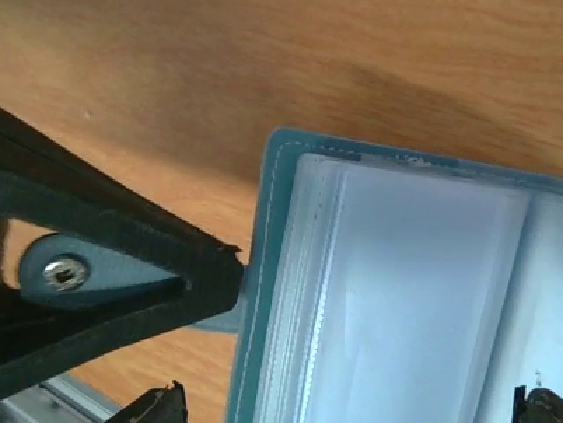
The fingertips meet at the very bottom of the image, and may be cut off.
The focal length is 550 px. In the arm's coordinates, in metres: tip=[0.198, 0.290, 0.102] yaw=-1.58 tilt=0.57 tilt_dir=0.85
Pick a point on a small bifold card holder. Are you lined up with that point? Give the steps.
Small bifold card holder: pixel (420, 286)
Spot straight below the gripper: (454, 322)
Gap right in the image ~ -0.008 m
Gap up in the image ~ 0.011 m
Image right, in the arm's axes = (cos(yaw), sin(yaw)) = (cos(-1.58), sin(-1.58)) = (-0.009, -1.000)
Image up, in the arm's axes = (-sin(yaw), cos(yaw)) = (1.000, -0.009)
Move = gap right * image right + gap up * image up = -0.008 * (-0.009, -1.000) + 0.011 * (1.000, -0.009) = (0.011, 0.008) m
Goal = tip + move = (0.198, 0.290) + (0.011, 0.008) = (0.209, 0.298) m
Length of the move = sqrt(0.011**2 + 0.008**2) = 0.014 m
Lined up (within 0.02 m)? 0.014 < 0.02, so yes
